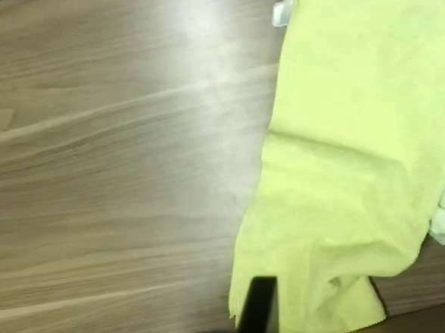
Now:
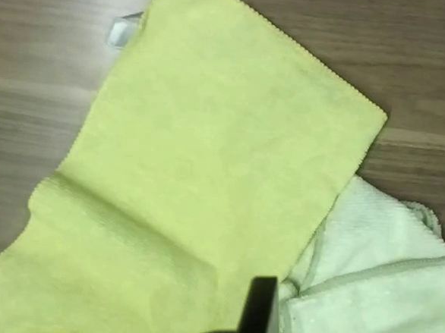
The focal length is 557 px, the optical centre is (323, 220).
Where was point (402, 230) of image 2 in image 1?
out of view
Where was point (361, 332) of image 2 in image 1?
out of view
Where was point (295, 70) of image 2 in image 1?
out of view
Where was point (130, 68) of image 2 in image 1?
[297, 36]
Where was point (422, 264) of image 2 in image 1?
out of view
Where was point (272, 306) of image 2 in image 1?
on the gripper
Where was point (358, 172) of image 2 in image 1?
out of view
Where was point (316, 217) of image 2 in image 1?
out of view
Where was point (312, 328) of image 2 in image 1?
out of view
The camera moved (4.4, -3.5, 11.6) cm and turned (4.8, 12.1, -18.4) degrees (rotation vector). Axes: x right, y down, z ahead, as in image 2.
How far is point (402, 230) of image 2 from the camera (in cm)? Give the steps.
Match in image 1: out of view, so can't triangulate
Depth ≈ 35.3 cm
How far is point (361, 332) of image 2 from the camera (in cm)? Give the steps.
Match in image 1: out of view, so can't triangulate
Depth ≈ 36.5 cm
